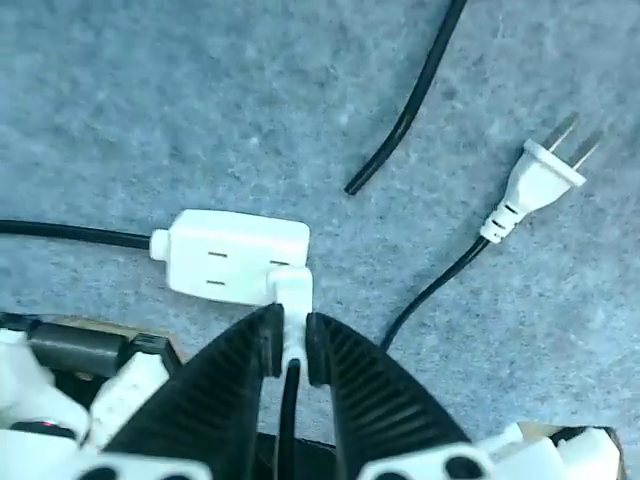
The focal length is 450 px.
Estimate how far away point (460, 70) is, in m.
0.152
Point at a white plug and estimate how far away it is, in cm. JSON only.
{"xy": [221, 255], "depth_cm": 15.9}
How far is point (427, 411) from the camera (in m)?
0.089
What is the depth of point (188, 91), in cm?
15.1
